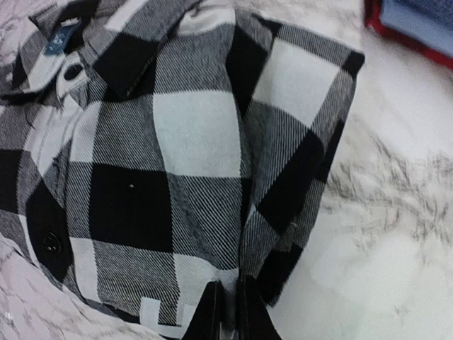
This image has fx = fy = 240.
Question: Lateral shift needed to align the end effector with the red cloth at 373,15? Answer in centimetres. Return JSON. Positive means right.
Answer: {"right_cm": 11}

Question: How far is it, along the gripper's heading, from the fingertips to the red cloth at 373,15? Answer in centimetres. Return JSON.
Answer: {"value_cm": 10}

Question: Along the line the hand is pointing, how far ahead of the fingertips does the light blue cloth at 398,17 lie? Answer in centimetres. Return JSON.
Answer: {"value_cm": 7}

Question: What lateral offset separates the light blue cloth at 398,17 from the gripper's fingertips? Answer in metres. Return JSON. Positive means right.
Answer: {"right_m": 0.11}

